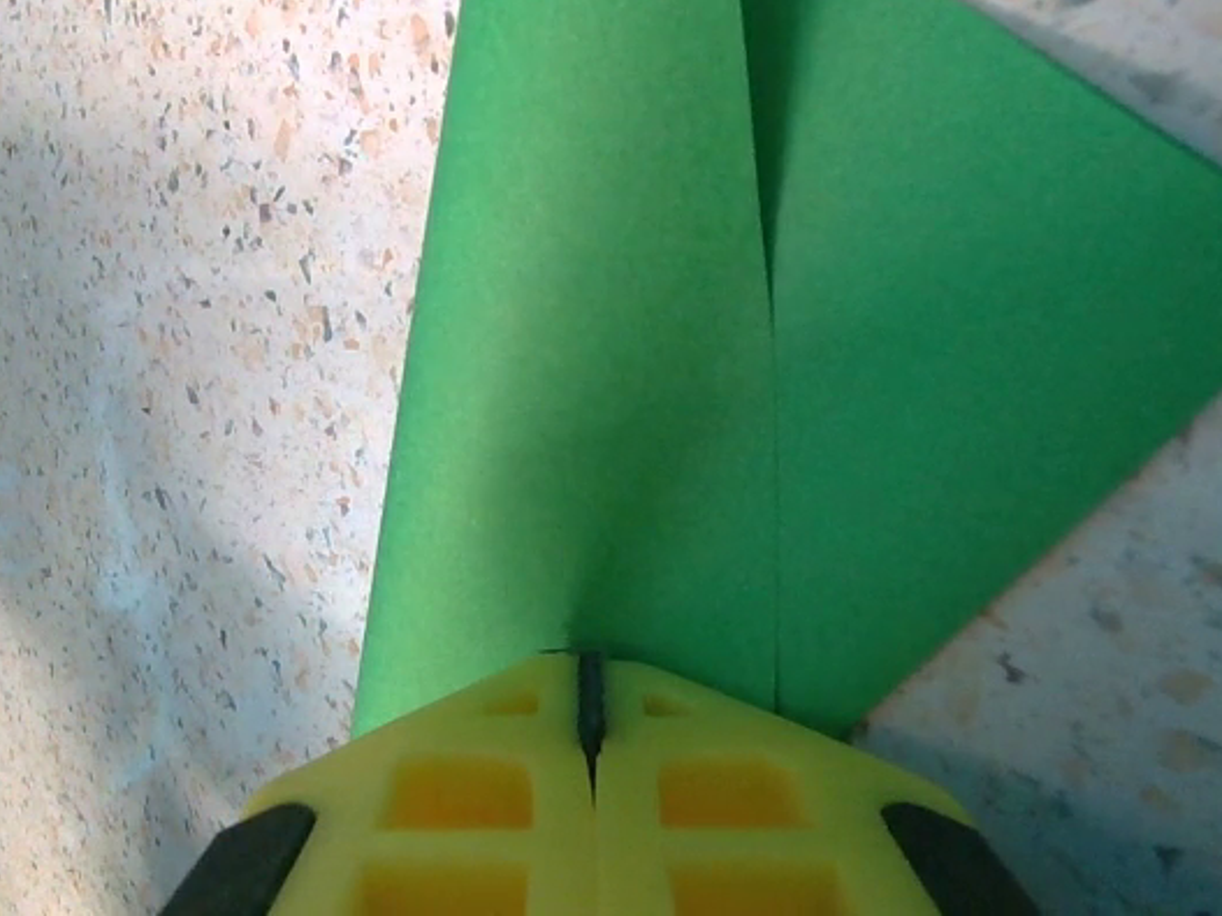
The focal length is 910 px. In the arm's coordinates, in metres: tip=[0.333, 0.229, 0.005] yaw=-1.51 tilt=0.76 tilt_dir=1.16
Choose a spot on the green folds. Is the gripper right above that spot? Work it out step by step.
Green folds: pixel (768, 316)
Going straight down, the gripper lands at: (613, 697)
Offset right in the image ~ 0.021 m
Offset up in the image ~ 0.041 m
Image right, in the arm's axes = (cos(yaw), sin(yaw)) = (cos(-1.51), sin(-1.51)) = (0.061, -0.998)
Image up, in the arm's axes = (-sin(yaw), cos(yaw)) = (0.998, 0.061)
Move = offset right * image right + offset up * image up = 0.021 * (0.061, -0.998) + 0.041 * (0.998, 0.061) = (0.042, -0.018) m
Target = tip + move = (0.333, 0.229) + (0.042, -0.018) = (0.375, 0.211) m
Distance to move = sqrt(0.042**2 + (-0.018)**2) = 0.046 m
Lined up (within 0.02 m)? 0.046 >= 0.02, so no
